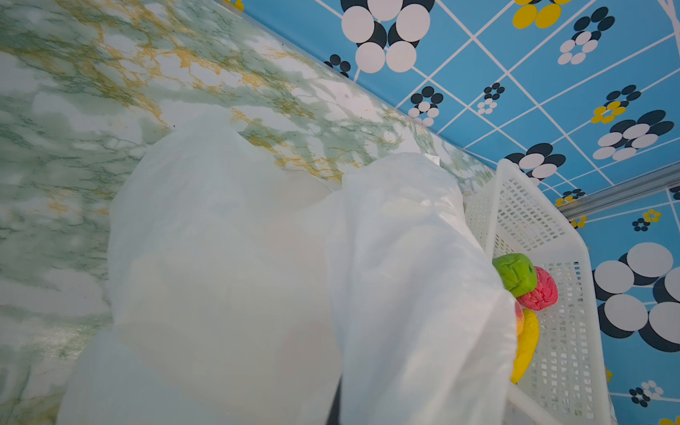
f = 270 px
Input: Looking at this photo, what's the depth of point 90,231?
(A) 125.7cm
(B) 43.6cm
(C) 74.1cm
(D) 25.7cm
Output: (D) 25.7cm
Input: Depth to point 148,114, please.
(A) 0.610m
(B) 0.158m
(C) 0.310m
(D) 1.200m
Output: (C) 0.310m
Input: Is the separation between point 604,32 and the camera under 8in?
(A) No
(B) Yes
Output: (A) No
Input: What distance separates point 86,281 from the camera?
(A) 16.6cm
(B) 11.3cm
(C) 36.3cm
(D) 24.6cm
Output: (D) 24.6cm
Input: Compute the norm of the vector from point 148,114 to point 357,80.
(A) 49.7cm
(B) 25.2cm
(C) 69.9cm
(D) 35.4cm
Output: (D) 35.4cm
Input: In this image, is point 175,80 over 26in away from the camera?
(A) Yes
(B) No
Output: (B) No
